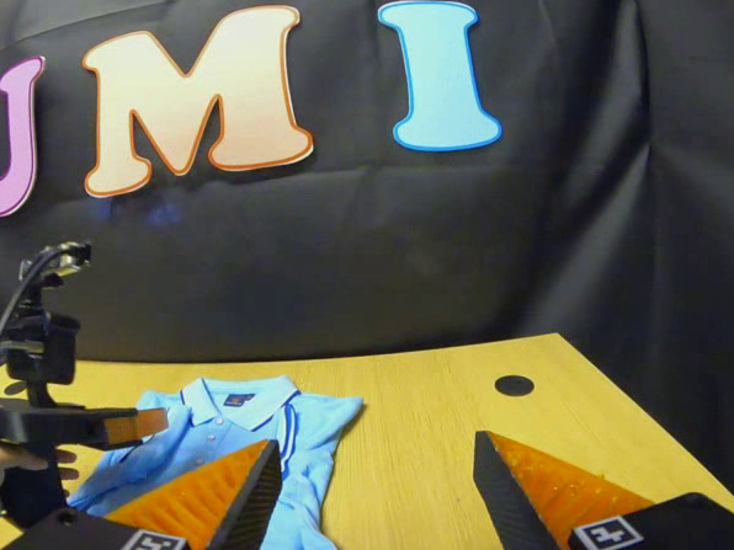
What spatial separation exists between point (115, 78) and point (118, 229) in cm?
27.5

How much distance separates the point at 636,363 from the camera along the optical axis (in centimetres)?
69.5

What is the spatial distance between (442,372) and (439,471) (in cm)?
21.0

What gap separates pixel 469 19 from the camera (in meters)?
0.49

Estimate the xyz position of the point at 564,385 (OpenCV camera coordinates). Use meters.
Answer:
(0.265, 0.169, 0.461)

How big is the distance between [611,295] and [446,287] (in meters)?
0.35

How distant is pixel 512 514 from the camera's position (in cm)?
9.4

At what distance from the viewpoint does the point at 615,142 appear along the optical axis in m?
0.57

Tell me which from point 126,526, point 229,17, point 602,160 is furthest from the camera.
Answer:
point 602,160

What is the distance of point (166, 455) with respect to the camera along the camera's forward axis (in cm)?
36.2

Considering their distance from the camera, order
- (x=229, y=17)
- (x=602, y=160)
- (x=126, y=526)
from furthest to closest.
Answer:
(x=602, y=160) → (x=229, y=17) → (x=126, y=526)

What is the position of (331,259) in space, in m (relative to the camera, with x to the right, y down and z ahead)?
(-0.051, -0.026, 0.571)

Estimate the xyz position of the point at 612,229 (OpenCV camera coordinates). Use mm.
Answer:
(453, -96, 619)

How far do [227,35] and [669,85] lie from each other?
0.80 metres

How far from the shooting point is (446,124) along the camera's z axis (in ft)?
1.74

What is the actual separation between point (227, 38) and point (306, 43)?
12.3 cm

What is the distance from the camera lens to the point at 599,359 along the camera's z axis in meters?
0.69

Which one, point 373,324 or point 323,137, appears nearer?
point 323,137

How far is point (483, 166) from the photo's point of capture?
553 millimetres

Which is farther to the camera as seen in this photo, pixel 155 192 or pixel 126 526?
pixel 155 192

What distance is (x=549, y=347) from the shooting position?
0.57 m

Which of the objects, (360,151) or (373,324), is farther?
(373,324)

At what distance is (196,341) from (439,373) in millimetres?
386
